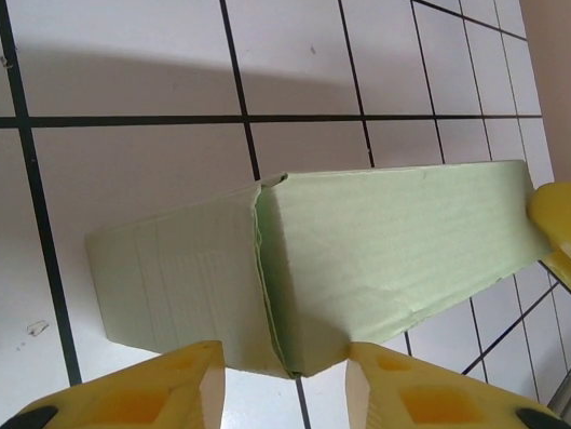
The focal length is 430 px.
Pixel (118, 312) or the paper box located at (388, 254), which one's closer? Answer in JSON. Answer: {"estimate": "paper box located at (388, 254)"}
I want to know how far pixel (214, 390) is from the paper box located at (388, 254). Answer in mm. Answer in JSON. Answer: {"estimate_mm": 51}
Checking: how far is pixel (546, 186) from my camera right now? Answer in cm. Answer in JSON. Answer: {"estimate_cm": 16.7}
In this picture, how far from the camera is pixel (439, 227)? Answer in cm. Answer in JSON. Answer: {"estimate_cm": 12.3}
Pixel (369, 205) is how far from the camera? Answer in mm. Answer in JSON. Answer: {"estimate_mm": 104}
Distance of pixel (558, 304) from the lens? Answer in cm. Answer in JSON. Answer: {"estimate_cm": 50.7}
